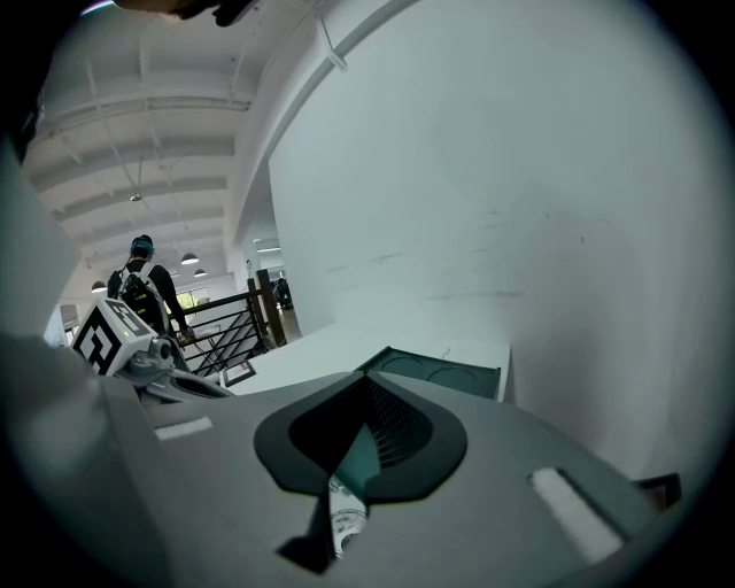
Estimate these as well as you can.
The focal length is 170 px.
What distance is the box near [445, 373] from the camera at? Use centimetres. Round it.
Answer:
27
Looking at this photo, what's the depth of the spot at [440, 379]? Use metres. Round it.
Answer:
0.26
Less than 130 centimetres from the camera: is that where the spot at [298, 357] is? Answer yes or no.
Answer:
yes
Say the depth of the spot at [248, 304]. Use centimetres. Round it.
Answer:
255
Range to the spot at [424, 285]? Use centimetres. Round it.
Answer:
54
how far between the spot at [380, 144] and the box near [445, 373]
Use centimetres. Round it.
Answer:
71
